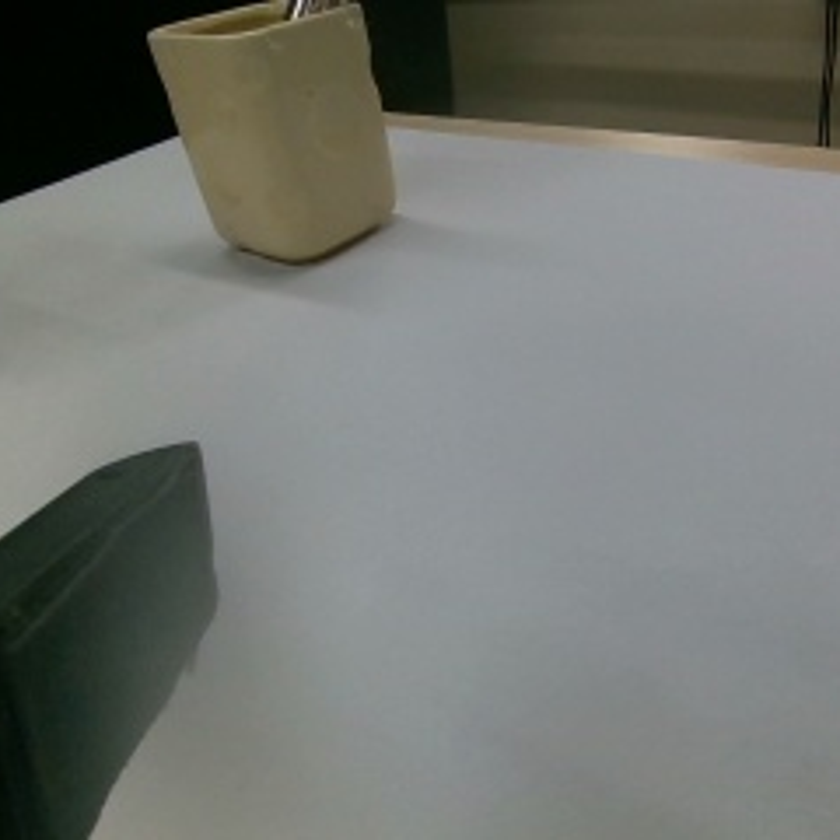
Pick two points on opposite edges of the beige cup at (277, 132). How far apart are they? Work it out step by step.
Actual size ≈ 9.4 cm
Opposite edges: (191, 154), (378, 107)
Size in the image = √((378 − 191)² + (154 − 107)²) = 193 px
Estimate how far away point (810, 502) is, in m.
0.213
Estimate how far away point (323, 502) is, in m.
0.237
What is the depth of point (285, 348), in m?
0.319
